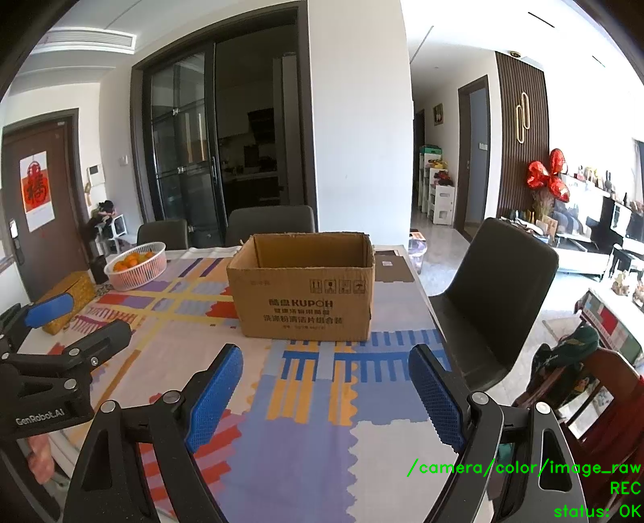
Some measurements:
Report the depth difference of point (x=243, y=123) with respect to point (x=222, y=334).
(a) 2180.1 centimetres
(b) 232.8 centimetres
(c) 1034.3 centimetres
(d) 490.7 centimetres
(b)
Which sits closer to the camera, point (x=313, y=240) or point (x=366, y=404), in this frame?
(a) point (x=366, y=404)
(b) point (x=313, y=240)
(a)
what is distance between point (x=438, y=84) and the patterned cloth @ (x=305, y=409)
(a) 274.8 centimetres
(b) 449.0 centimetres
(b)
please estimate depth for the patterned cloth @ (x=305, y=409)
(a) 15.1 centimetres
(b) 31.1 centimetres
(b)
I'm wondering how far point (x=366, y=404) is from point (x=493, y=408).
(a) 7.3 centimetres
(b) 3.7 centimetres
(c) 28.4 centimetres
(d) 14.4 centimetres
(c)
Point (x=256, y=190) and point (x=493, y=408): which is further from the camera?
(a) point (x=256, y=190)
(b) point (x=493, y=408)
(a)
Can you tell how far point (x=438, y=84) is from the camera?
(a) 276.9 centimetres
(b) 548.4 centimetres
(a)
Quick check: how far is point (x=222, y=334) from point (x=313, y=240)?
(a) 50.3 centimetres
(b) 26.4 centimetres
(b)
